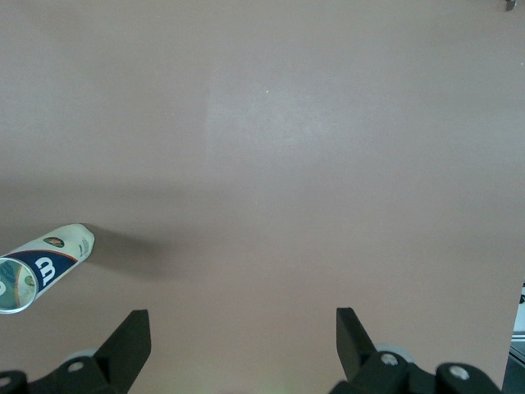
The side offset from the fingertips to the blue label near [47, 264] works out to 12 inches to the left.
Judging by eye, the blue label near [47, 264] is 19 inches from the camera.
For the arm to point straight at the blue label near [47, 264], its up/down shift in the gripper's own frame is 3 inches down.
